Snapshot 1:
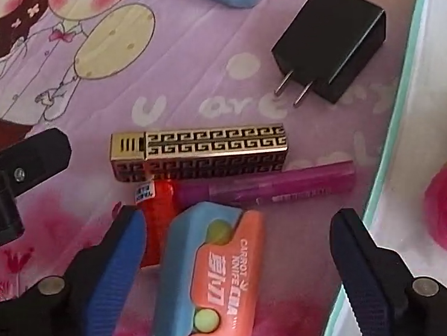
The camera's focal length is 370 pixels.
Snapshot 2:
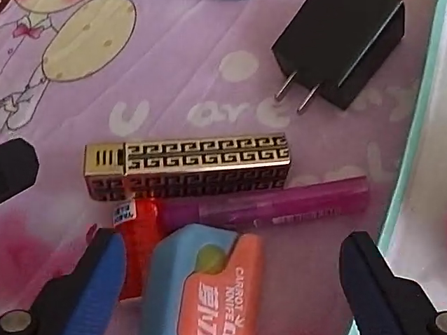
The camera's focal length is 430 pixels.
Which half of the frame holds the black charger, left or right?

right

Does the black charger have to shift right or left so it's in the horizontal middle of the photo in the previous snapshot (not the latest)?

left

